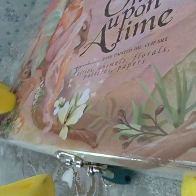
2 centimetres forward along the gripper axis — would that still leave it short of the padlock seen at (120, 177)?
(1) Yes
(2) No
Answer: (1) Yes
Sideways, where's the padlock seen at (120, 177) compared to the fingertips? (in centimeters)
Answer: 0.3 centimetres to the right
